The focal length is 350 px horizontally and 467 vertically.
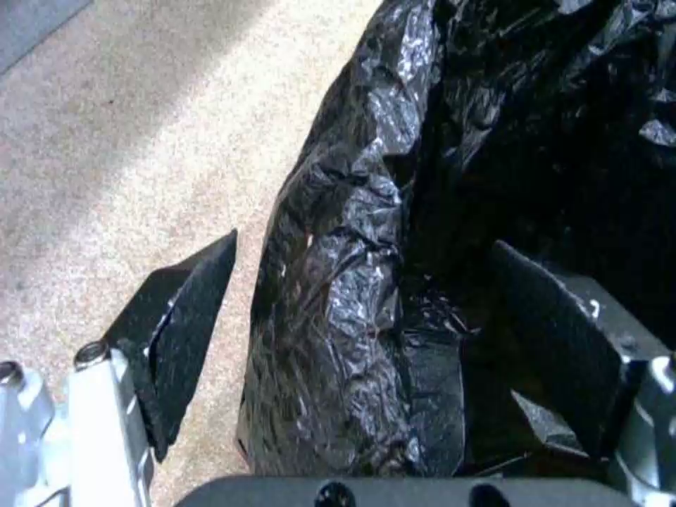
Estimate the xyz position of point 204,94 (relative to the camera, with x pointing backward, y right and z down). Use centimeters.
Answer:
(-37.4, -14.5, -12.9)

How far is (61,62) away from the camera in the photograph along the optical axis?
0.339 m

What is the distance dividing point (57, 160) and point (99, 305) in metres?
0.114

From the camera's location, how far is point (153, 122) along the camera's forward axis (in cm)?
35.1

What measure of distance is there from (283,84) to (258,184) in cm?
10.4

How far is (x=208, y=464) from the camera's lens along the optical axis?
294mm

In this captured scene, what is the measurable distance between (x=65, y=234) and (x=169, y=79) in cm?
15.6

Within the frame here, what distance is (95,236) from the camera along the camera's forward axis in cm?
30.6

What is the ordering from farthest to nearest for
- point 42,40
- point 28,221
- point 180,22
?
point 180,22
point 42,40
point 28,221

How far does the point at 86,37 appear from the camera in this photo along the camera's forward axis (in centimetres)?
35.5

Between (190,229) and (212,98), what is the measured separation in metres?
0.118

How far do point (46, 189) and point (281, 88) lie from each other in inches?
9.35

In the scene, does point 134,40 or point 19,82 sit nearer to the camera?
point 19,82

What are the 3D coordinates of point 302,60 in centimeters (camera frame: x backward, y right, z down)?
(-41.3, -4.3, -17.2)

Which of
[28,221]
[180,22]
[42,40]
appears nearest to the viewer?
[28,221]

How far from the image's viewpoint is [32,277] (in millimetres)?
286

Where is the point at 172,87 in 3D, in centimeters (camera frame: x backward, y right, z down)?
(-36.8, -17.7, -13.3)

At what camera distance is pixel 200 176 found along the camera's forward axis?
34.7 cm

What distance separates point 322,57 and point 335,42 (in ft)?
0.085

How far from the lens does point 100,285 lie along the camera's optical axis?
11.72 inches

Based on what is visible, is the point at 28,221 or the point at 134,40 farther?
the point at 134,40

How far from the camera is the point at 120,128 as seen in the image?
0.339 meters
